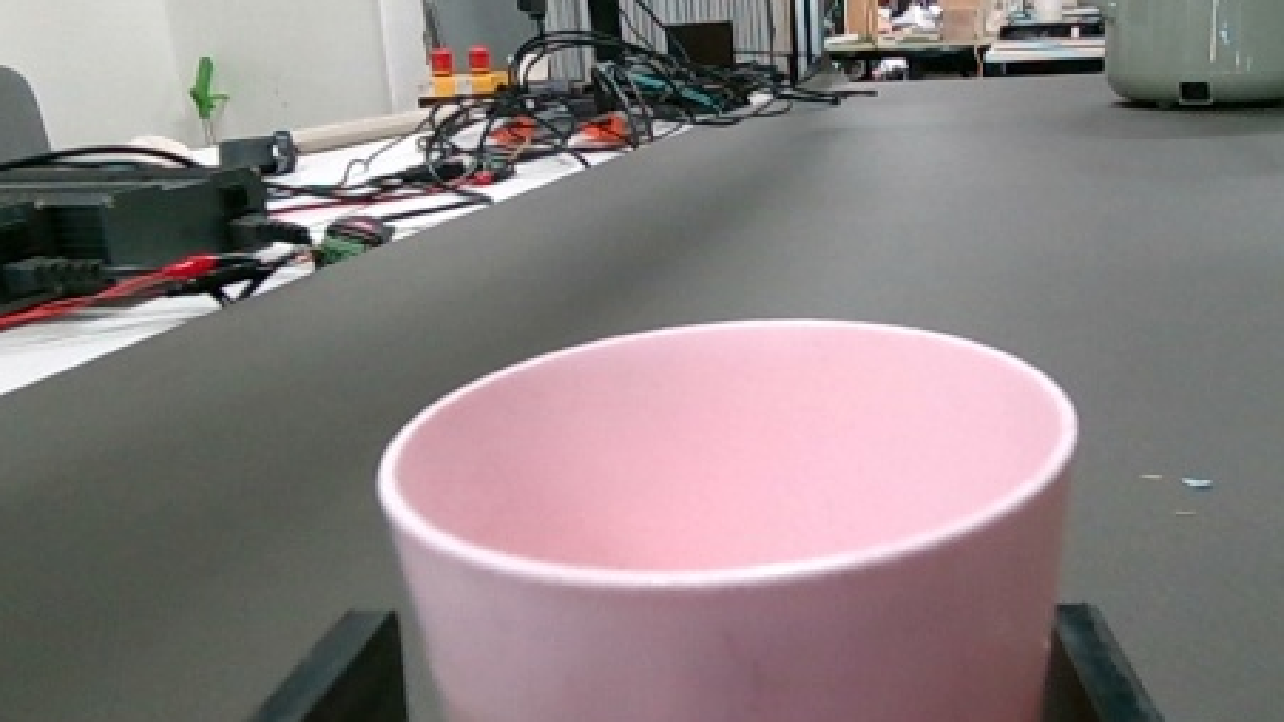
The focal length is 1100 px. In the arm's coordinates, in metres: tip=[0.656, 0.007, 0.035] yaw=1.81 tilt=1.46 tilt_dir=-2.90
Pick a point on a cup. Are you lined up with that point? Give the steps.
Cup: at (680, 683)
Going straight down, the gripper lands at: (730, 684)
Gap right in the image ~ 0.003 m
Gap up in the image ~ -0.067 m
Image right, in the arm's axes = (cos(yaw), sin(yaw)) = (cos(1.81), sin(1.81)) = (-0.237, 0.972)
Image up, in the arm's axes = (-sin(yaw), cos(yaw)) = (-0.972, -0.237)
Move = gap right * image right + gap up * image up = 0.003 * (-0.237, 0.972) + (-0.067) * (-0.972, -0.237) = (0.064, 0.019) m
New position = tip + move = (0.656, 0.007) + (0.064, 0.019) = (0.720, 0.026) m
Length of the move = sqrt(0.064**2 + 0.019**2) = 0.067 m
Lined up (within 0.02 m)? 0.067 >= 0.02, so no
